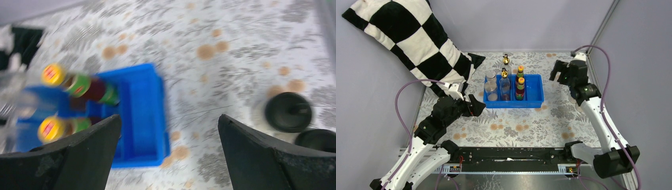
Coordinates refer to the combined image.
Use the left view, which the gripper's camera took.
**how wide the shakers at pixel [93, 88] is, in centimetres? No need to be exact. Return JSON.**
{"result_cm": 4}

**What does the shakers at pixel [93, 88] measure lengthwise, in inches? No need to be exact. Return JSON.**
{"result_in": 6}

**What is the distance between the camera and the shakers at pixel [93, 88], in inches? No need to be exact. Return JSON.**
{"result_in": 13}

